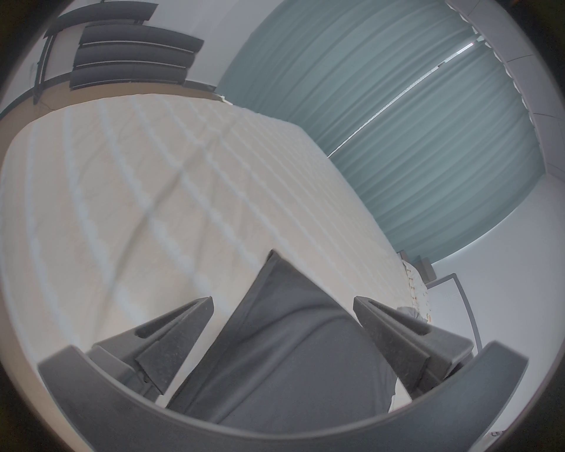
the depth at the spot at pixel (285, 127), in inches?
30.1
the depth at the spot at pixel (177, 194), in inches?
7.3
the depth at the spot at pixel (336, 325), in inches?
9.9
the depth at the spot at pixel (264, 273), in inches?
8.5
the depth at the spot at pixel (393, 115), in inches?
36.7
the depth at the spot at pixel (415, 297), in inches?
33.2
